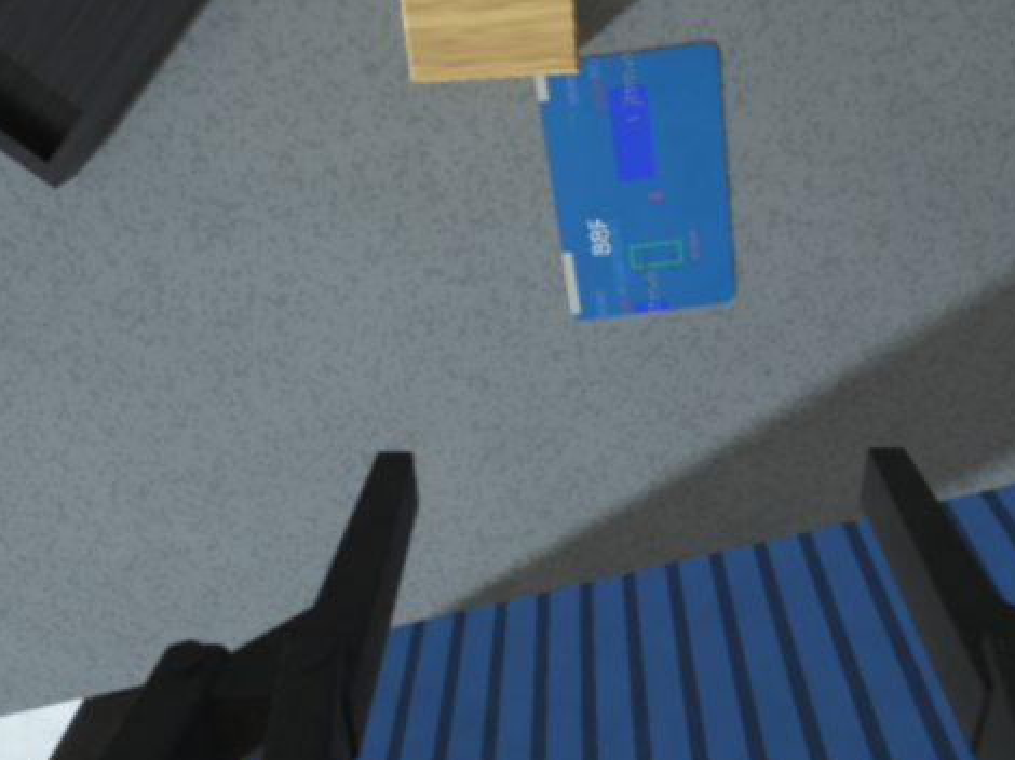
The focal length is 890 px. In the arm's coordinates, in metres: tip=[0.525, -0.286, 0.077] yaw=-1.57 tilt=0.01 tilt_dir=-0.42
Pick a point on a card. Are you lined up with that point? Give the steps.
Card: pixel (640, 180)
Spot straight below the gripper: (606, 188)
Gap right in the picture ≈ 0.011 m
Gap up in the picture ≈ 0.002 m
Picture right, in the arm's axes = (cos(yaw), sin(yaw)) = (cos(-1.57), sin(-1.57)) = (0.001, -1.000)
Picture up, in the arm's axes = (-sin(yaw), cos(yaw)) = (1.000, 0.001)
Move = gap right × picture right + gap up × picture up = 0.011 × (0.001, -1.000) + 0.002 × (1.000, 0.001) = (0.002, -0.011) m
Target = tip + move = (0.525, -0.286) + (0.002, -0.011) = (0.527, -0.297) m
Length of the move = √(0.002² + (-0.011)²) = 0.011 m
Lined up (within 0.02 m)? 0.011 < 0.02, so yes
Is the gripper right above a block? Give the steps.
Block: pixel (489, 14)
Spot straight below the gripper: (606, 188)
Gap right in the picture ≈ -0.031 m
Gap up in the picture ≈ 0.058 m
Picture right, in the arm's axes = (cos(yaw), sin(yaw)) = (cos(-1.57), sin(-1.57)) = (0.001, -1.000)
Picture up, in the arm's axes = (-sin(yaw), cos(yaw)) = (1.000, 0.001)
Move = gap right × picture right + gap up × picture up = -0.031 × (0.001, -1.000) + 0.058 × (1.000, 0.001) = (0.058, 0.031) m
Target = tip + move = (0.525, -0.286) + (0.058, 0.031) = (0.583, -0.255) m
Length of the move = √(0.058² + 0.031²) = 0.066 m
Lined up (within 0.02 m)? 0.066 ≥ 0.02, so no
